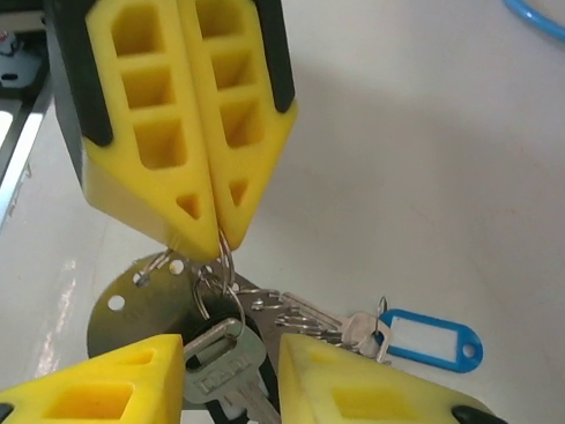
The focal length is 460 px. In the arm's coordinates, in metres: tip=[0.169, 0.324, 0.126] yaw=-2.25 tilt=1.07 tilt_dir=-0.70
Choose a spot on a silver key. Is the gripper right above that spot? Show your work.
Silver key: pixel (229, 377)
Where the gripper would land: (225, 389)
Error right in the picture ≈ 0.000 m
Error up in the picture ≈ 0.003 m
Picture right, in the arm's axes = (cos(yaw), sin(yaw)) = (cos(-2.25), sin(-2.25)) = (-0.628, -0.778)
Picture up, in the arm's axes = (-sin(yaw), cos(yaw)) = (0.778, -0.628)
Move = error right × picture right + error up × picture up = 0.000 × (-0.628, -0.778) + 0.003 × (0.778, -0.628) = (0.002, -0.002) m
Target = tip + move = (0.169, 0.324) + (0.002, -0.002) = (0.171, 0.322) m
Length of the move = √(0.002² + (-0.002)²) = 0.003 m
Lined up (within 0.02 m)? 0.003 < 0.02, so yes
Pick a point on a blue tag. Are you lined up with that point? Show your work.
Blue tag: pixel (470, 351)
Where the gripper would land: (225, 389)
Error right in the picture ≈ 0.116 m
Error up in the picture ≈ 0.033 m
Picture right, in the arm's axes = (cos(yaw), sin(yaw)) = (cos(-2.25), sin(-2.25)) = (-0.628, -0.778)
Picture up, in the arm's axes = (-sin(yaw), cos(yaw)) = (0.778, -0.628)
Move = error right × picture right + error up × picture up = 0.116 × (-0.628, -0.778) + 0.033 × (0.778, -0.628) = (-0.047, -0.111) m
Target = tip + move = (0.169, 0.324) + (-0.047, -0.111) = (0.122, 0.213) m
Length of the move = √((-0.047)² + (-0.111)²) = 0.121 m
Lined up (within 0.02 m)? 0.121 ≥ 0.02, so no
